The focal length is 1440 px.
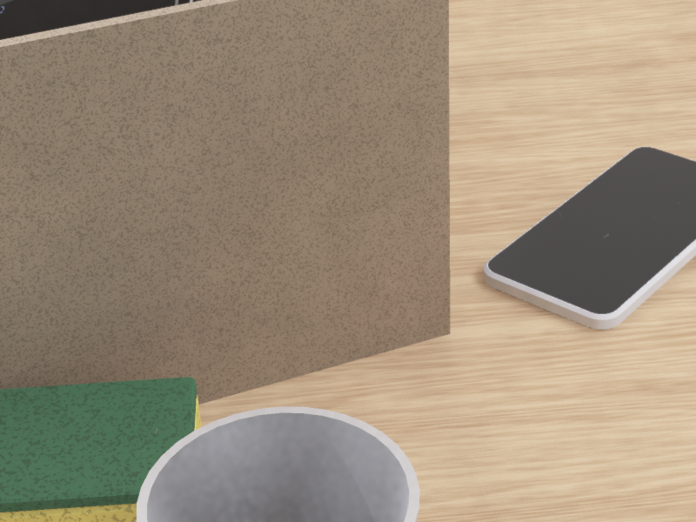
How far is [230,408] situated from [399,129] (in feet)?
0.434

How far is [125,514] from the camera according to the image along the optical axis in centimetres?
48.8

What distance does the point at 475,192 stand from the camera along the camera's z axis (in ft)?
2.338

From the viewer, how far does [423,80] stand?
545mm

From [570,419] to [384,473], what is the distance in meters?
0.156

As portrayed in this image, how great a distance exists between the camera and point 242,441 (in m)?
0.442

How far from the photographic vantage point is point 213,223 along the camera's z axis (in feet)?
1.778

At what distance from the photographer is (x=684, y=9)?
88.3 centimetres

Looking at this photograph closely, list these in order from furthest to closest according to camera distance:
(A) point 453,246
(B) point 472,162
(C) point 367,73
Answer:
(B) point 472,162 → (A) point 453,246 → (C) point 367,73

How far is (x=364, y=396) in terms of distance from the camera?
584mm

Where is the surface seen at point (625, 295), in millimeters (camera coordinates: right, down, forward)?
(120, 15, 620)

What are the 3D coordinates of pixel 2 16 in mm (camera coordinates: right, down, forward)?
(-137, -97, 570)

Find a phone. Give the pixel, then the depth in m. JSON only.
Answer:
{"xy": [605, 242], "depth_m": 0.655}

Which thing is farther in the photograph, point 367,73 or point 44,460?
point 367,73

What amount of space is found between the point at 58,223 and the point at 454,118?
0.313 m

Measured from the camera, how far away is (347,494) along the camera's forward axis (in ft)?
1.464

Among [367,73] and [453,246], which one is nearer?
[367,73]

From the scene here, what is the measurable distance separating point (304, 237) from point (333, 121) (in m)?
0.050
